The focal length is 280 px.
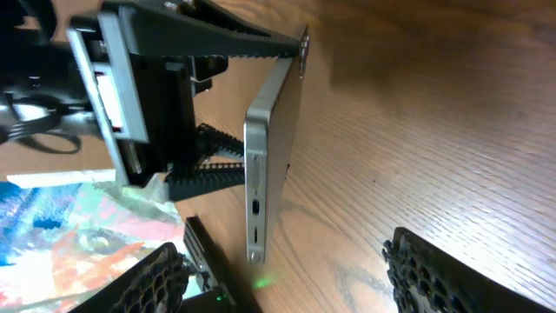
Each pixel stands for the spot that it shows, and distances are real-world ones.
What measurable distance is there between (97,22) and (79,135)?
0.227 feet

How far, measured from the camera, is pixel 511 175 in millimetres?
160

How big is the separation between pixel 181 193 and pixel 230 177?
3.3 cm

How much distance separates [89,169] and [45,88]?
0.748m

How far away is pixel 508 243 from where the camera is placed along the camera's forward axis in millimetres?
162

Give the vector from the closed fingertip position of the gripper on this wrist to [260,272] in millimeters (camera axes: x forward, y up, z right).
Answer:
(291, -126, -21)

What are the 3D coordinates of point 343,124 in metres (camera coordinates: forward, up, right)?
(0.259, 0.028, 0.063)

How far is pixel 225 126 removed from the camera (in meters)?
0.456

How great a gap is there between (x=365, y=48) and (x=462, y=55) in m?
0.078

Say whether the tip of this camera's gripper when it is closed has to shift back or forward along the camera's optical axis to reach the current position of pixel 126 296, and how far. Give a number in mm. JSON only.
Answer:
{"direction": "back", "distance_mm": 30}

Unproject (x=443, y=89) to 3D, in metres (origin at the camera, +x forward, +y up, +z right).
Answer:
(0.188, 0.044, 0.113)

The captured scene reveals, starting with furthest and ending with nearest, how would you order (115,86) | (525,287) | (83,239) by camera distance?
(83,239) > (525,287) > (115,86)

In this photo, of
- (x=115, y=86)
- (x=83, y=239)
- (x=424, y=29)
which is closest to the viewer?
(x=115, y=86)

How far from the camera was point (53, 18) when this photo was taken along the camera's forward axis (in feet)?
0.531

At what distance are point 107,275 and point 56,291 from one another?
137 mm

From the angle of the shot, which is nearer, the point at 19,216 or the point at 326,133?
the point at 326,133

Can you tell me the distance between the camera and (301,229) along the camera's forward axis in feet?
1.020

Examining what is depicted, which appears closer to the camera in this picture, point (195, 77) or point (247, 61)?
point (195, 77)

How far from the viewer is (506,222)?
0.162 m

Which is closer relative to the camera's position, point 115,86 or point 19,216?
point 115,86

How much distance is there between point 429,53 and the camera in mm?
194

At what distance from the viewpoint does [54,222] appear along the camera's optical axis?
2.578 feet

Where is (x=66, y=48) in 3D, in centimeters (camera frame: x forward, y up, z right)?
(15.2, 5.8, -11.4)

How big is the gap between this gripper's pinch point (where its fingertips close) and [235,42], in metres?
0.094

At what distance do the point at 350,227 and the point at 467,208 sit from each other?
0.327 ft

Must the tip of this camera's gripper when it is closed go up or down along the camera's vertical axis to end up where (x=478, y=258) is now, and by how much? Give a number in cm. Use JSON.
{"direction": "down", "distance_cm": 3.0}

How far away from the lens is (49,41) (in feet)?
0.516
